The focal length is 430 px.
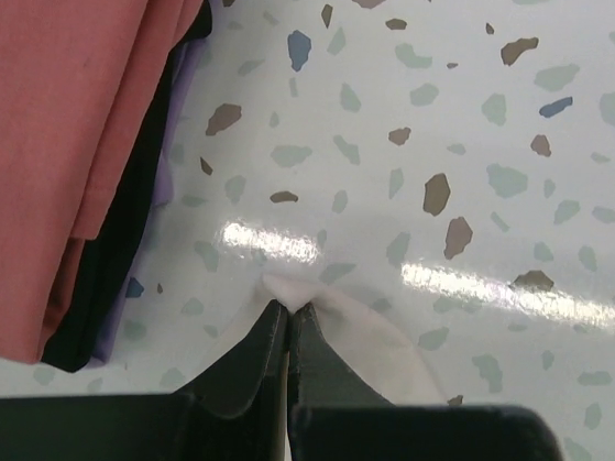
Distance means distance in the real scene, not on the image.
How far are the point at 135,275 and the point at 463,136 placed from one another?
18.1cm

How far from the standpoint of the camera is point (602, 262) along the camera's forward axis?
0.629 ft

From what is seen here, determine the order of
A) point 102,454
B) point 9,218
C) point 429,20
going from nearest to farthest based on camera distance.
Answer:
point 102,454 → point 9,218 → point 429,20

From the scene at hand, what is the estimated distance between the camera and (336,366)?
0.290ft

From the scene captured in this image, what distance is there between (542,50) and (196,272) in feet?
0.665

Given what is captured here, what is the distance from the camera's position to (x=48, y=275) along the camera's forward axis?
0.157m

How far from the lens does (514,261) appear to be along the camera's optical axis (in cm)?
19.8

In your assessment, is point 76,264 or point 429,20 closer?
point 76,264

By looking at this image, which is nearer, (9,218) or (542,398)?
(9,218)

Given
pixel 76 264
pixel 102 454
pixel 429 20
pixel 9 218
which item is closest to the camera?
pixel 102 454

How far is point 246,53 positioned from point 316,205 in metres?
0.089

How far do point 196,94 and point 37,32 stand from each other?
0.289 feet

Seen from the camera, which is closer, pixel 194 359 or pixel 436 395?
pixel 436 395

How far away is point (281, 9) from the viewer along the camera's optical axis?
0.227 m

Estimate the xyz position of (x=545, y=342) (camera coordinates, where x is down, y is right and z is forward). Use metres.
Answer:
(0.052, 0.109, 0.192)

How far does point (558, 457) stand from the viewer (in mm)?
31

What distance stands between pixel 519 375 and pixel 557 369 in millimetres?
17

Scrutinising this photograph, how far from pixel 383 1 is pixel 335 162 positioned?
0.283ft

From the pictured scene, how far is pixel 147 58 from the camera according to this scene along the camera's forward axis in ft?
0.535

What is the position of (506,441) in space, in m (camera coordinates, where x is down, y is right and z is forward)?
(0.016, 0.015, 0.031)

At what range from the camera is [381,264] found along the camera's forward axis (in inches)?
8.15

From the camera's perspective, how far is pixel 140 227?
20.5cm

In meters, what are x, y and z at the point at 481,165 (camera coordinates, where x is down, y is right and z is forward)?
(-0.031, 0.083, 0.204)
